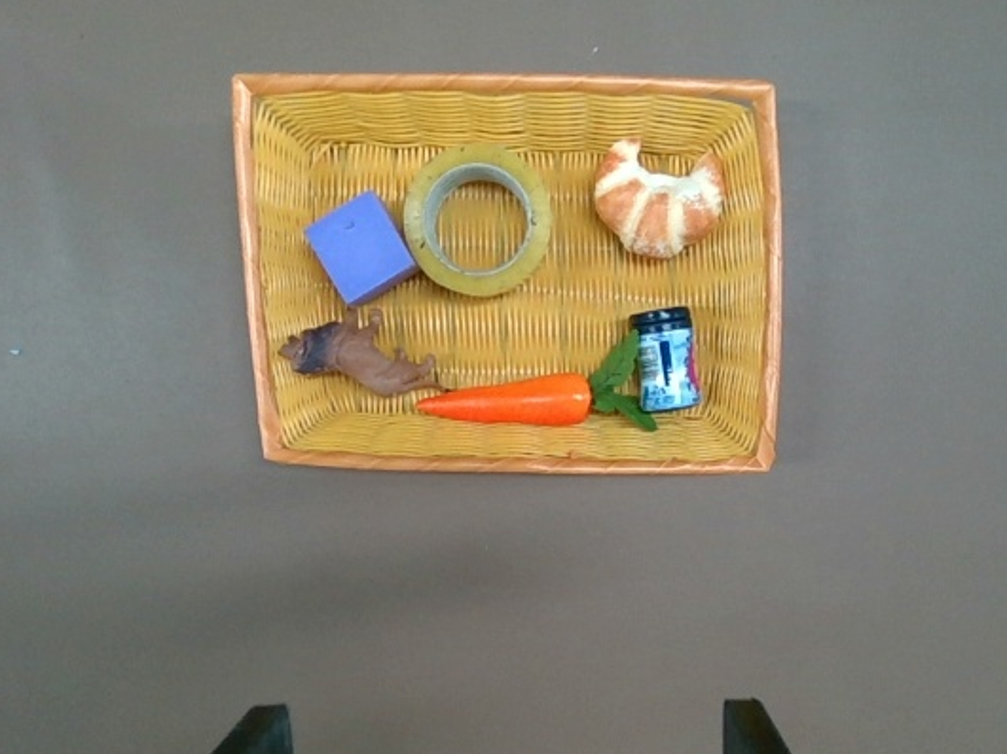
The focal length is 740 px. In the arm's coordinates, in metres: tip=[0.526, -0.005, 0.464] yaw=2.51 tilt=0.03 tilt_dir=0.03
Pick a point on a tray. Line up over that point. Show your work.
Tray: pixel (516, 459)
Spot straight below the gripper: (552, 450)
Error right in the image ≈ -0.027 m
Error up in the image ≈ -0.005 m
Image right, in the arm's axes = (cos(yaw), sin(yaw)) = (cos(2.51), sin(2.51)) = (-0.807, 0.590)
Image up, in the arm's axes = (-sin(yaw), cos(yaw)) = (-0.590, -0.807)
Move = error right · image right + error up · image up = -0.027 · (-0.807, 0.590) + (-0.005) · (-0.590, -0.807) = (0.025, -0.012) m
Goal = tip + move = (0.526, -0.005) + (0.025, -0.012) = (0.551, -0.017) m
Length of the move = √(0.025² + (-0.012)²) = 0.028 m
Lined up already (within 0.02 m)? 0.028 ≥ 0.02, so no
